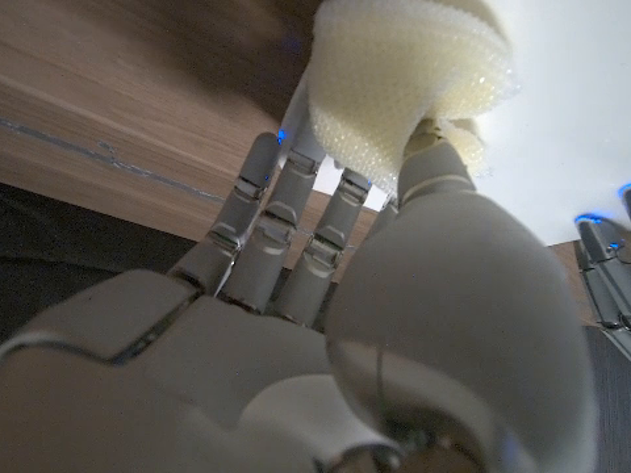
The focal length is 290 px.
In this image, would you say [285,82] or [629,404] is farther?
[629,404]

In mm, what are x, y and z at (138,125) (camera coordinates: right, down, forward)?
(-127, -74, 209)

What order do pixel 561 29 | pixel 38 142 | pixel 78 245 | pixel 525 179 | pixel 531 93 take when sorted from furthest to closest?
1. pixel 78 245
2. pixel 38 142
3. pixel 525 179
4. pixel 531 93
5. pixel 561 29

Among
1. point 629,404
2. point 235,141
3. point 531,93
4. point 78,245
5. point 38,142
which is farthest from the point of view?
point 629,404

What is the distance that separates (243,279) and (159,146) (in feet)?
0.600

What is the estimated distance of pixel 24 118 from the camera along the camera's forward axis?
0.766ft

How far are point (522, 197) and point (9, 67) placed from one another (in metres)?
0.333

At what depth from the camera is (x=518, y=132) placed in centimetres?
14.5

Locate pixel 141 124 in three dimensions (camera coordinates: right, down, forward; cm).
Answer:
(-12.4, -7.4, 20.7)

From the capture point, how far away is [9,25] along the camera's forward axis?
14.6 centimetres

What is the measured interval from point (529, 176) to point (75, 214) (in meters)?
0.598

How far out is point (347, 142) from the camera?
0.350 ft

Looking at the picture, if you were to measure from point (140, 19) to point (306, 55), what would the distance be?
74 millimetres

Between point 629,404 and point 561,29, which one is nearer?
point 561,29

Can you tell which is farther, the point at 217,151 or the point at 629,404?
the point at 629,404

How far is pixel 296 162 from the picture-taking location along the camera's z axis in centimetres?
12.2

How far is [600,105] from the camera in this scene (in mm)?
125

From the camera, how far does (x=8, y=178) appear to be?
15.81 inches

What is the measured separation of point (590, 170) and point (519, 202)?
4.6 cm

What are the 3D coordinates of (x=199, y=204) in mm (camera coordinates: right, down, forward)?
(-139, -35, 345)

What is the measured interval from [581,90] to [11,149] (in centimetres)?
46.4

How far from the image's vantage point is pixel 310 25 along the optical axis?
0.385ft

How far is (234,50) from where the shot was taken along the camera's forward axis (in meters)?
0.134
